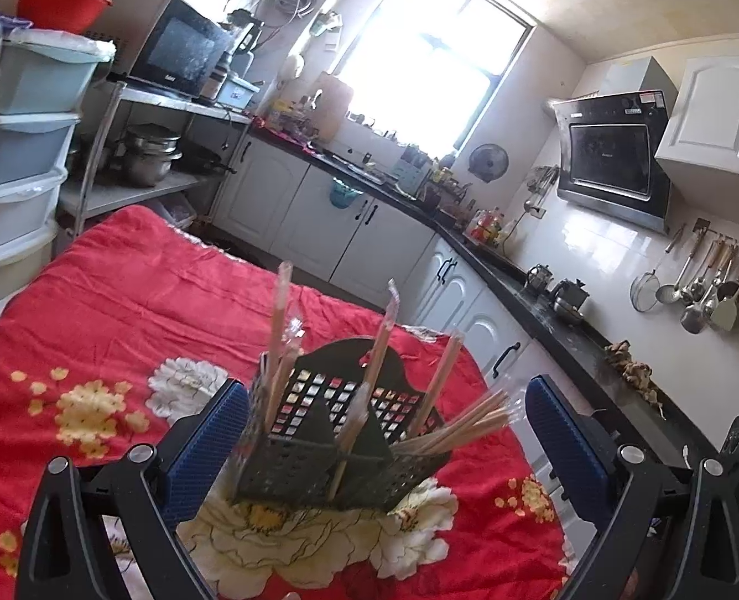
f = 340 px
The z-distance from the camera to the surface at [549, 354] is 75 centimetres.
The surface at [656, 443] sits 44 centimetres from the camera.
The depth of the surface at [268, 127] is 167 centimetres.
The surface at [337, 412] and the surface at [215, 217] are 187 centimetres apart.
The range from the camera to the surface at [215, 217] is 185 centimetres.
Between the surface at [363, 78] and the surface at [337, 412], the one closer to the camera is the surface at [337, 412].
